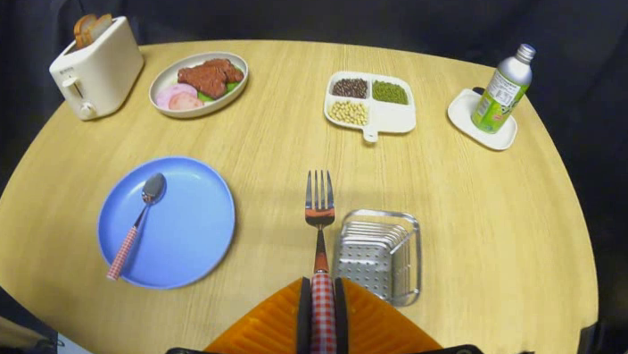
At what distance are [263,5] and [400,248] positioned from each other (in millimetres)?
718

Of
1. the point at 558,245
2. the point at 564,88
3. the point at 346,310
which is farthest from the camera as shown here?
the point at 564,88

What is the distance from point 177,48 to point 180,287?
26.40 inches

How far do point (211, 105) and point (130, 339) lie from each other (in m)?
0.428

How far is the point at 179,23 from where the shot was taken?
2.343ft

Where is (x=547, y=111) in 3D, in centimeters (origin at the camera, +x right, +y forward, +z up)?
(77.5, 72.1, 23.9)

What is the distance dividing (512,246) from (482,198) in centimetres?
9.4

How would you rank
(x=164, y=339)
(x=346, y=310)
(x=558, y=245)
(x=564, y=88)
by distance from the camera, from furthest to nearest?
(x=564, y=88) → (x=558, y=245) → (x=164, y=339) → (x=346, y=310)

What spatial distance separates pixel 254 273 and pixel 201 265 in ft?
0.215

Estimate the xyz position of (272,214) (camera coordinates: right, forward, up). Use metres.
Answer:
(-0.053, 0.368, -0.056)

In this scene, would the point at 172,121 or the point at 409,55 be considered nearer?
the point at 172,121

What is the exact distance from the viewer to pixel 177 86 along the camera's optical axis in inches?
19.92

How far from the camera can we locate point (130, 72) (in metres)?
0.516

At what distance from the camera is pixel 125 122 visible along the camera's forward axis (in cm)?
47.9

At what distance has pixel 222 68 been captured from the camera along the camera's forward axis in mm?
520

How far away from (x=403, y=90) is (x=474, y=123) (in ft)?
0.479

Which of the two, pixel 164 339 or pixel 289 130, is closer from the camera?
pixel 164 339

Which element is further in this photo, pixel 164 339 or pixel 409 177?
pixel 409 177

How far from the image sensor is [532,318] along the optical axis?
0.258 meters

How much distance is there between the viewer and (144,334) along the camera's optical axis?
0.260 m

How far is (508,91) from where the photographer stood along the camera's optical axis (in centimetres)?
34.5

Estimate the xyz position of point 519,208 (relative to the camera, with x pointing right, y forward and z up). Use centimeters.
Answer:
(31.1, 36.3, -6.0)

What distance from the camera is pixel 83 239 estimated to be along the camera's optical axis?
1.079 feet
